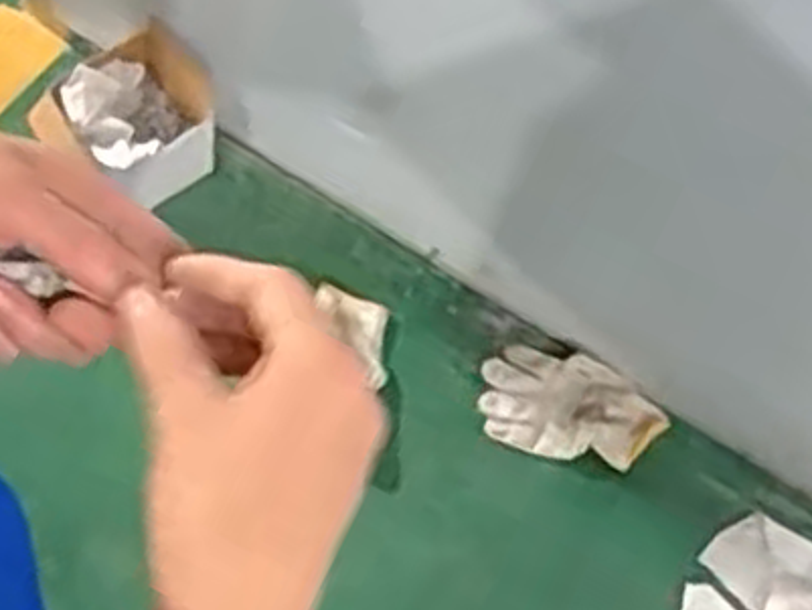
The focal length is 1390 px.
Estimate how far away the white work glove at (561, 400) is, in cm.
142.7
